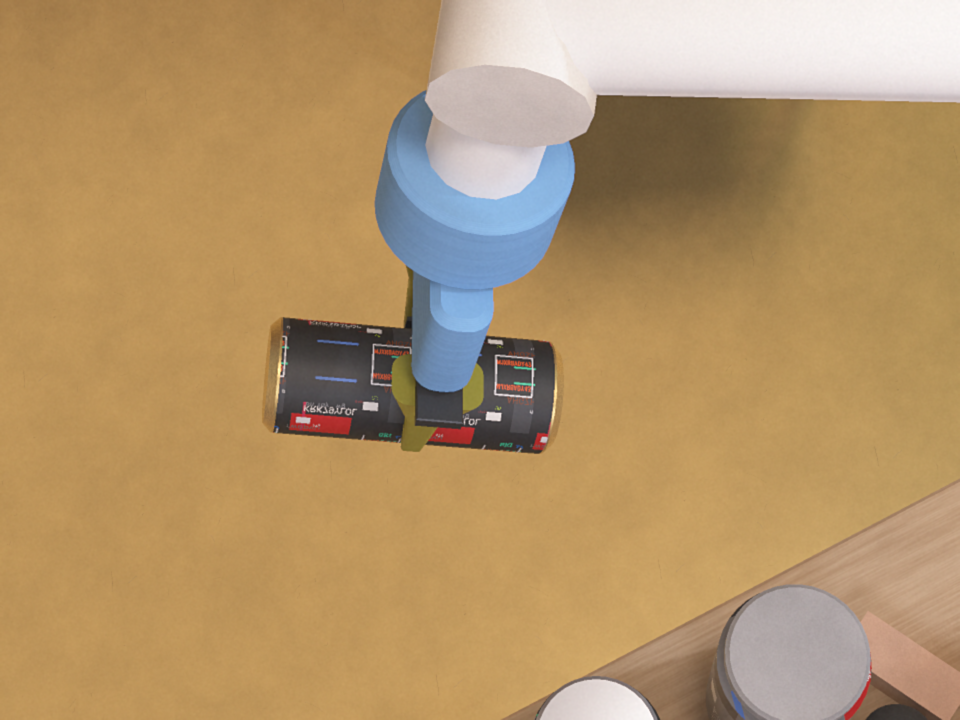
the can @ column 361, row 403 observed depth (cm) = 77
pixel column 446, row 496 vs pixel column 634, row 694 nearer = pixel column 634, row 694
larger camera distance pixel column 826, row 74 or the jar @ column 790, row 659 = jar @ column 790, row 659
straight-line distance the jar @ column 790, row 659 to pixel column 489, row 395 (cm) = 19
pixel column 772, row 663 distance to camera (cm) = 79
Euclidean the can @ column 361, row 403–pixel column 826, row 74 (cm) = 31
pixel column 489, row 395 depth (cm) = 78
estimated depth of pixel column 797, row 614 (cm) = 80
